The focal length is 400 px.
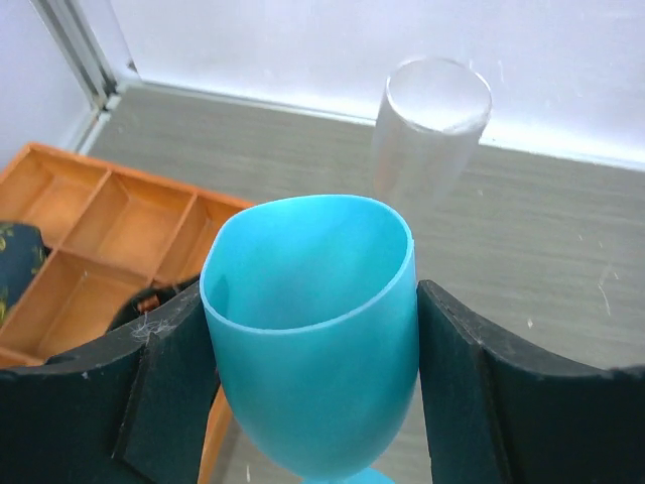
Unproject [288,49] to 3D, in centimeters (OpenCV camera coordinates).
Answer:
(-3.7, -21.0, 42.5)

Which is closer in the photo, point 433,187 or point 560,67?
point 433,187

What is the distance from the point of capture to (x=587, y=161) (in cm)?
45.7

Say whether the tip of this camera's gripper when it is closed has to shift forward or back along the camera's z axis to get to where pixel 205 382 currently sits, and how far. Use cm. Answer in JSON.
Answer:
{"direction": "back", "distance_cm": 3.5}

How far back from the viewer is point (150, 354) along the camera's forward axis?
8.0cm

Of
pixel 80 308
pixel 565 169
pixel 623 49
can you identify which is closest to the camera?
pixel 80 308

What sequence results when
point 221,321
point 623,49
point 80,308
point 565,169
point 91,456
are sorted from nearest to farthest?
point 91,456
point 221,321
point 80,308
point 623,49
point 565,169

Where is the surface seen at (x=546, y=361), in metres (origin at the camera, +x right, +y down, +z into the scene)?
(0.044, 0.023, 0.077)

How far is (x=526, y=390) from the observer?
0.060 meters

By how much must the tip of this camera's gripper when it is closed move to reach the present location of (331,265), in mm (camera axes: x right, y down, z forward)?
(6, -8, 10)

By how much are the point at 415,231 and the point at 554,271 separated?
0.464 ft

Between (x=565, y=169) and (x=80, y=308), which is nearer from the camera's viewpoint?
(x=80, y=308)

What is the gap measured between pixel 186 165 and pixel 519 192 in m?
0.362

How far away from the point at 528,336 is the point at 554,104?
257 millimetres

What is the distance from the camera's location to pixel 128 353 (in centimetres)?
7.8

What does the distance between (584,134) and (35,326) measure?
0.584 meters

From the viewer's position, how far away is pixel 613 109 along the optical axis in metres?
0.423

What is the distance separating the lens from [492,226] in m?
0.407

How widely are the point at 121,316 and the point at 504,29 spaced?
0.413m

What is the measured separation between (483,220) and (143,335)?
38.5 centimetres

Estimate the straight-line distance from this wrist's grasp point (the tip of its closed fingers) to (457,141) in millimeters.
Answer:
98

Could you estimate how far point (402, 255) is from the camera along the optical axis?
0.133 meters

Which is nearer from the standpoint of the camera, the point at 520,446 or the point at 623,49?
the point at 520,446

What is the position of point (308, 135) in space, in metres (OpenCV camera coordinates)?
(-0.016, -0.123, 0.451)

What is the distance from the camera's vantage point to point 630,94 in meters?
0.405

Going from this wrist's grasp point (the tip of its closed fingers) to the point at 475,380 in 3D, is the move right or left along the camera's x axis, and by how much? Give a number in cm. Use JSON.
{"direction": "right", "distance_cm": 3.3}

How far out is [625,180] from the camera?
1.468 feet
